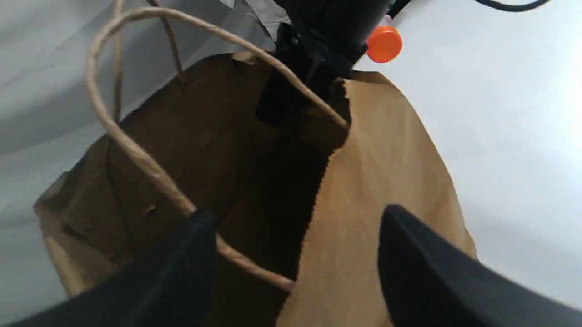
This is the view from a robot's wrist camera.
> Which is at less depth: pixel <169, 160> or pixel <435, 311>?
Pixel <435, 311>.
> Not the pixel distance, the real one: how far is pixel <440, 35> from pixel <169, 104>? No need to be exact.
0.48 m.
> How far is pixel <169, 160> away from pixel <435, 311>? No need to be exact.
0.26 m.
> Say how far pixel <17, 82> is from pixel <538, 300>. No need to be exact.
1.06 m.
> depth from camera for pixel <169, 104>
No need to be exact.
0.31 m.
